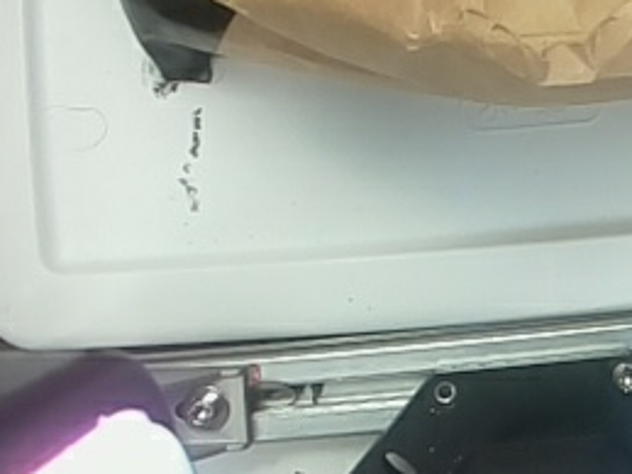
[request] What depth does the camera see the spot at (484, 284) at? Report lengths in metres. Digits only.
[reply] 0.280
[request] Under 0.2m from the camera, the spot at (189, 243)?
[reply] no
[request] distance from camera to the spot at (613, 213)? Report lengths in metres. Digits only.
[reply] 0.269
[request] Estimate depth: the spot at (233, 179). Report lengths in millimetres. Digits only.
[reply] 295
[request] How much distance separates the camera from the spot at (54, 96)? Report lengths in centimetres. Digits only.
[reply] 30.7
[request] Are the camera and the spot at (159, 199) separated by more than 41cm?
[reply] no
